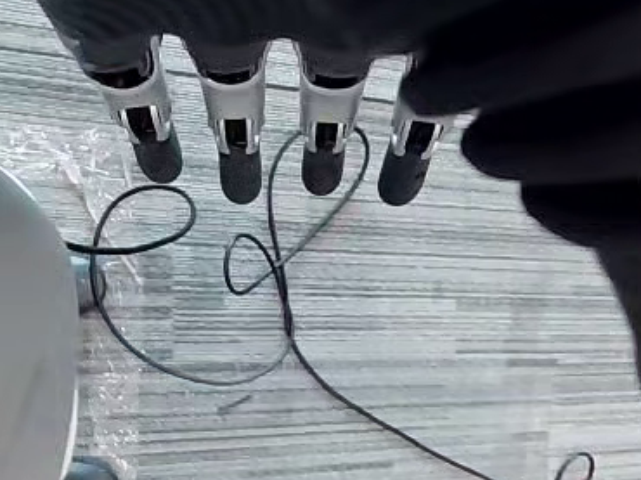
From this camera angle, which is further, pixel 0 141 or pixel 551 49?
pixel 0 141

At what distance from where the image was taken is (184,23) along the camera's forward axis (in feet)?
0.45

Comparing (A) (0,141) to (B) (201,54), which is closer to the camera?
(B) (201,54)

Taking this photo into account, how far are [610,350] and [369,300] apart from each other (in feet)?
1.49

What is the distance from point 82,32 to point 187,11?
32 millimetres

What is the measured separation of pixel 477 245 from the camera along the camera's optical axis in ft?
2.50

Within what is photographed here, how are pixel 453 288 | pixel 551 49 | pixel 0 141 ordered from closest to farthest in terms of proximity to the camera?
pixel 551 49
pixel 0 141
pixel 453 288

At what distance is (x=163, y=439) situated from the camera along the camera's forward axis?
597mm

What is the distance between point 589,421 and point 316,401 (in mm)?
483

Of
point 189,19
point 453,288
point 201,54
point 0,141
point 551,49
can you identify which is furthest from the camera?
point 453,288

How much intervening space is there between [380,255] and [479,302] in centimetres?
17.5

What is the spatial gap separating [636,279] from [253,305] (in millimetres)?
548

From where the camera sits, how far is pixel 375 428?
0.69 metres

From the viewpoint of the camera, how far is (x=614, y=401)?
33.50 inches

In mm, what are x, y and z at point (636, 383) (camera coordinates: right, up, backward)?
(537, -245, -871)

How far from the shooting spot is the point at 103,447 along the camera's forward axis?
1.876 ft

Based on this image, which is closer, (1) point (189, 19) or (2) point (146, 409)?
(1) point (189, 19)

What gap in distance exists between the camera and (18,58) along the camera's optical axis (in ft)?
1.95

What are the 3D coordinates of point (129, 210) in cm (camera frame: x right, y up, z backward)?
(-21.8, 3.2, -60.3)

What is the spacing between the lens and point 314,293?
0.67 m

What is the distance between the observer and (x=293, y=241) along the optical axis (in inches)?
26.28

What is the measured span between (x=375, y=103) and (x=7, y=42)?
1.408 ft

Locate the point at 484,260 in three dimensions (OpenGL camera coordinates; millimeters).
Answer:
(239, -32, -764)
